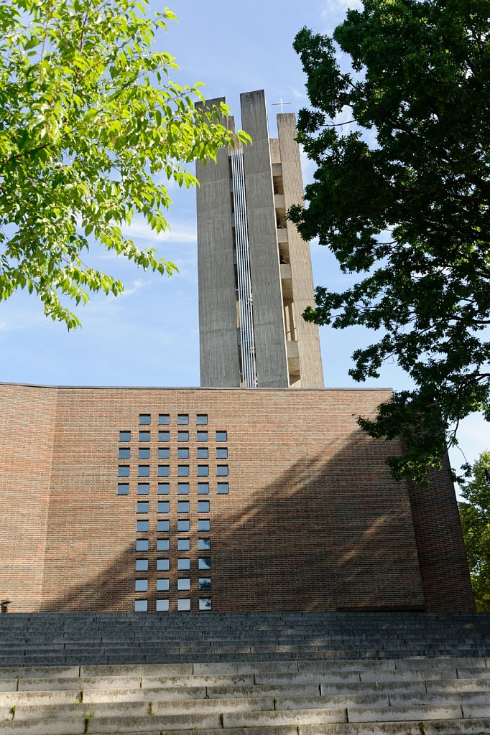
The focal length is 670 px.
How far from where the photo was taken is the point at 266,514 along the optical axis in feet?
69.4

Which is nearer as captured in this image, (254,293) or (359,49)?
(359,49)

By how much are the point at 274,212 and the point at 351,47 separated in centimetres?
2529

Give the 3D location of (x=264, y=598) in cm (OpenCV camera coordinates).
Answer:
(56, 685, 1998)

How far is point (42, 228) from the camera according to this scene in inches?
293

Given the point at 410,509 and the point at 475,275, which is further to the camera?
the point at 410,509

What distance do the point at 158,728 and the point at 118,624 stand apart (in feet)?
25.5

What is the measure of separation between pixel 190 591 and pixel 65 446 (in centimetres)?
602

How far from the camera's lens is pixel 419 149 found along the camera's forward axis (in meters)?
11.8

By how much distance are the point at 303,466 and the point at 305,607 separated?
441 cm

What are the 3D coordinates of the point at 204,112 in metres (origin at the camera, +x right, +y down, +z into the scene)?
(-0.52, -3.30, 8.71)

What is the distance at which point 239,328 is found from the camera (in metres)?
36.3

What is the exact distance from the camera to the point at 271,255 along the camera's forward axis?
3697 centimetres

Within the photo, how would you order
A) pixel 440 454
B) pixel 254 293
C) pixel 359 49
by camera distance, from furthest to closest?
pixel 254 293
pixel 440 454
pixel 359 49

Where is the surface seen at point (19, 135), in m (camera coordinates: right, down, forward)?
(-2.44, -2.51, 7.27)

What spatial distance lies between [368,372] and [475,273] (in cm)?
335

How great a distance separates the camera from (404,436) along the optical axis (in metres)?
15.6

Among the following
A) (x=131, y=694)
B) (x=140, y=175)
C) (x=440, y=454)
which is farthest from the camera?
(x=440, y=454)

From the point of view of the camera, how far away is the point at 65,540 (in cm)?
2011

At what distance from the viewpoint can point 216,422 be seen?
2245 centimetres

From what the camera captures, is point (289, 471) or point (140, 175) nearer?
point (140, 175)

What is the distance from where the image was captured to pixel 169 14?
828 centimetres

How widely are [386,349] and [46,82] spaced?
10444mm
